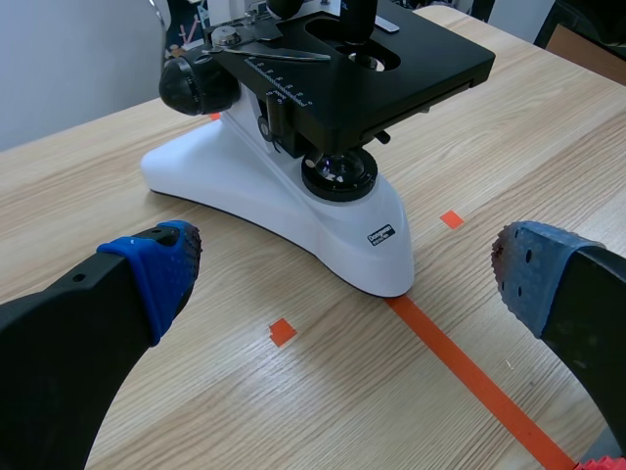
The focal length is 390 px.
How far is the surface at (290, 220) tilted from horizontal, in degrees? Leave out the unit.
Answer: 80
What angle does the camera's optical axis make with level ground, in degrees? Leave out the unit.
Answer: 51
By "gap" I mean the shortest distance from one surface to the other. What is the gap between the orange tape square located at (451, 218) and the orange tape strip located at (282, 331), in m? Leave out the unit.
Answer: 0.196
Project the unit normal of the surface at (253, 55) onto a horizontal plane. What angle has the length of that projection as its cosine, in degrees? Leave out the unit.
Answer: 78
